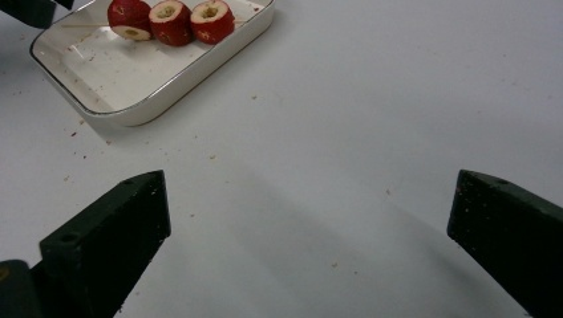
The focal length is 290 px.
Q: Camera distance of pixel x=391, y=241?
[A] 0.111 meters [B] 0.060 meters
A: A
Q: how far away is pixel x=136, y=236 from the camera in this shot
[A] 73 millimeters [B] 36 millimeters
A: A
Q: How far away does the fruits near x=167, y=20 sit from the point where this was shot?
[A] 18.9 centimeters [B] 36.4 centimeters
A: A
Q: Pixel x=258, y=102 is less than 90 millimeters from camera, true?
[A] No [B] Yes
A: A
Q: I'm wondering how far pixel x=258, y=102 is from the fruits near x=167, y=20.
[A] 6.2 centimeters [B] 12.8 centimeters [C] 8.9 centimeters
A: C
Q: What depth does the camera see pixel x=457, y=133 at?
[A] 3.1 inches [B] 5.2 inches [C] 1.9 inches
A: B
